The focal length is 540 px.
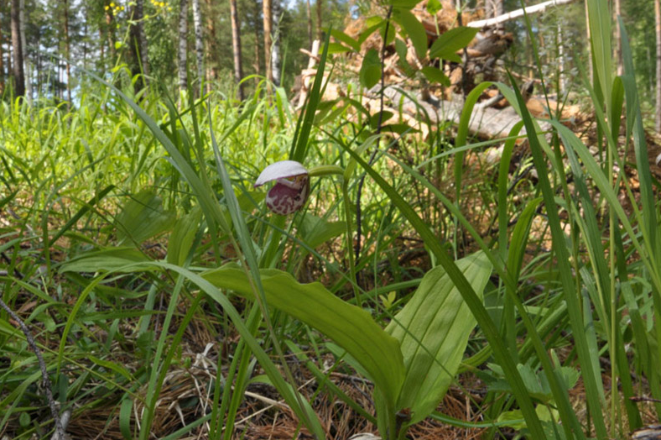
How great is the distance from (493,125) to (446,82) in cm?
228

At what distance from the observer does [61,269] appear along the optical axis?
0.73 m

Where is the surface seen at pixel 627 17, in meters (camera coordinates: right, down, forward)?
(13.06, -8.98, 24.12)

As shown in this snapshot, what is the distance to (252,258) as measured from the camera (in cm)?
45

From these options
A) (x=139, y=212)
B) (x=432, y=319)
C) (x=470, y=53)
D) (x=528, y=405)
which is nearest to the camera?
(x=528, y=405)

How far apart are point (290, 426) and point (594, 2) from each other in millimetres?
690

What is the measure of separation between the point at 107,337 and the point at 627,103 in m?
0.84

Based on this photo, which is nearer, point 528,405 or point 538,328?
point 528,405

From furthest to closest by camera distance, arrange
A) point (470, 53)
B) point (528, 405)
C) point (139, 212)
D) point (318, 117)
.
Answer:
point (470, 53)
point (318, 117)
point (139, 212)
point (528, 405)

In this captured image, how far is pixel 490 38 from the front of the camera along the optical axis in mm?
4039

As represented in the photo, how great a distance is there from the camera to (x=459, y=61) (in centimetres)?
148

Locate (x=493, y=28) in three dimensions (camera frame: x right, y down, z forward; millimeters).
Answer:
(1008, -1187, 3342)

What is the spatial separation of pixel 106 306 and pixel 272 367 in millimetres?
793

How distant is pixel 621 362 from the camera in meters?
0.58

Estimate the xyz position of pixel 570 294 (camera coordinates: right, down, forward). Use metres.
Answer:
(0.24, 0.07, 0.56)

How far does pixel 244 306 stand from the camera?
1135 mm

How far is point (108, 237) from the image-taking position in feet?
3.73

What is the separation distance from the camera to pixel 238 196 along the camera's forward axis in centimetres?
102

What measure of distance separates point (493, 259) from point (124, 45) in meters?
2.07

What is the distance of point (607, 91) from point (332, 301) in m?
0.36

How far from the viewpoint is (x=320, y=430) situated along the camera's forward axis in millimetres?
561

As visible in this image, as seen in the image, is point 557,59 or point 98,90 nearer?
point 557,59

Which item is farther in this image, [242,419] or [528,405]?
[242,419]
